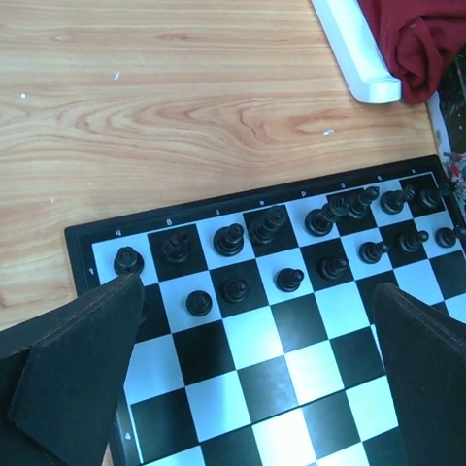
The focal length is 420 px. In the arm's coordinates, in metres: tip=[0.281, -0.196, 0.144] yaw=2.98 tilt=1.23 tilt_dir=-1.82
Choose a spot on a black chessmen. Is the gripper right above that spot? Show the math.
Black chessmen: at (228, 238)
Spot straight below the gripper: (212, 328)
Offset right in the image ~ 0.005 m
Offset up in the image ~ 0.054 m
Image right, in the arm's axes = (cos(yaw), sin(yaw)) = (cos(2.98), sin(2.98)) = (-0.987, 0.161)
Image up, in the arm's axes = (-sin(yaw), cos(yaw)) = (-0.161, -0.987)
Move = offset right * image right + offset up * image up = 0.005 * (-0.987, 0.161) + 0.054 * (-0.161, -0.987) = (-0.014, -0.052) m
New position = tip + move = (0.281, -0.196) + (-0.014, -0.052) = (0.267, -0.248) m
Length of the move = sqrt((-0.014)**2 + (-0.052)**2) = 0.054 m
Lined up (within 0.02 m)? 0.054 >= 0.02, so no
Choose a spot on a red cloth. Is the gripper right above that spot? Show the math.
Red cloth: at (423, 28)
Spot straight below the gripper: (212, 328)
Offset right in the image ~ 0.134 m
Offset up in the image ~ 0.211 m
Image right, in the arm's axes = (cos(yaw), sin(yaw)) = (cos(2.98), sin(2.98)) = (-0.987, 0.161)
Image up, in the arm's axes = (-sin(yaw), cos(yaw)) = (-0.161, -0.987)
Move = offset right * image right + offset up * image up = 0.134 * (-0.987, 0.161) + 0.211 * (-0.161, -0.987) = (-0.166, -0.187) m
New position = tip + move = (0.281, -0.196) + (-0.166, -0.187) = (0.115, -0.383) m
Length of the move = sqrt((-0.166)**2 + (-0.187)**2) = 0.250 m
Lined up (within 0.02 m)? 0.250 >= 0.02, so no
